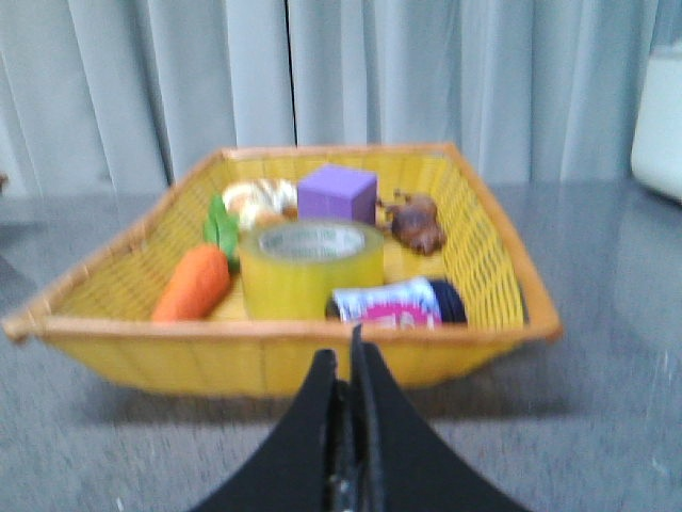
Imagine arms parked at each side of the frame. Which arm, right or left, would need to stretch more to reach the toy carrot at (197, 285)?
right
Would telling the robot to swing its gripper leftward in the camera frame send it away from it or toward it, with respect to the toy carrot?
toward it
